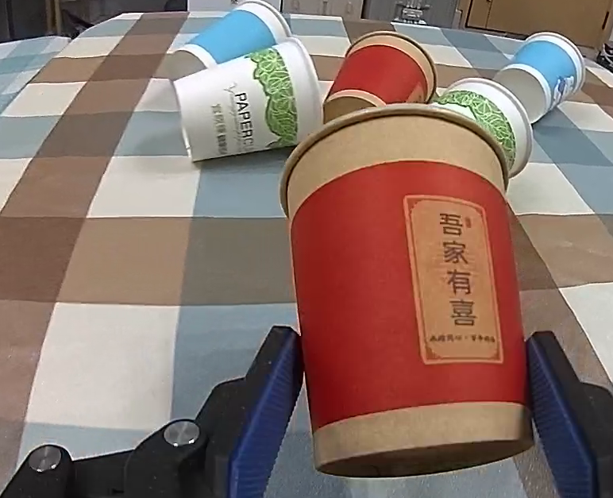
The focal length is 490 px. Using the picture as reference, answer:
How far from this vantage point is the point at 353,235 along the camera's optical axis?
0.12 m

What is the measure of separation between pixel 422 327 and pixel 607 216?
319 mm

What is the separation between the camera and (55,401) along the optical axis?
0.20 metres

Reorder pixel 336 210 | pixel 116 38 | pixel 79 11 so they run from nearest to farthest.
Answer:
pixel 336 210
pixel 116 38
pixel 79 11

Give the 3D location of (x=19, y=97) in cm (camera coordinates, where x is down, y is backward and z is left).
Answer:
(-14.4, -42.4, 30.5)

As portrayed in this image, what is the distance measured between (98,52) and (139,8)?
1.81m

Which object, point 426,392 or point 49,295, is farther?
point 49,295

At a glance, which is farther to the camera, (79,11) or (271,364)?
(79,11)

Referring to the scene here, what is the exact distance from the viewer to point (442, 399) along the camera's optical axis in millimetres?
94

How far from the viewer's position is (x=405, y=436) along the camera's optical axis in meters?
0.09

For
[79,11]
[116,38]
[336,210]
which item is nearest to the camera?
[336,210]

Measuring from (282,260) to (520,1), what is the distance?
2544mm

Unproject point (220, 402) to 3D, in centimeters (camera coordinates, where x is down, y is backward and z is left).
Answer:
(3.1, -9.6, 1.9)

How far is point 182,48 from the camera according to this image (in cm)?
36.7

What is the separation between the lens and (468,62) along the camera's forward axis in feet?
1.82

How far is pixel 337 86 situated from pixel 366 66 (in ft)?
0.09

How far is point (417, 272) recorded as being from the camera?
0.11 metres

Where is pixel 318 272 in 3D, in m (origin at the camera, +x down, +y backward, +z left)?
(0.006, -0.120, -0.003)

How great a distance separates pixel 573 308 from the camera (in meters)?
0.27

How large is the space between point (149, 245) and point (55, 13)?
2236mm

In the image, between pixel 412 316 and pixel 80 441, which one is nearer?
pixel 412 316

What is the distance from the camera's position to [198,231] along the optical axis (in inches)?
11.69

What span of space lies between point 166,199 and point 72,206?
6.8cm
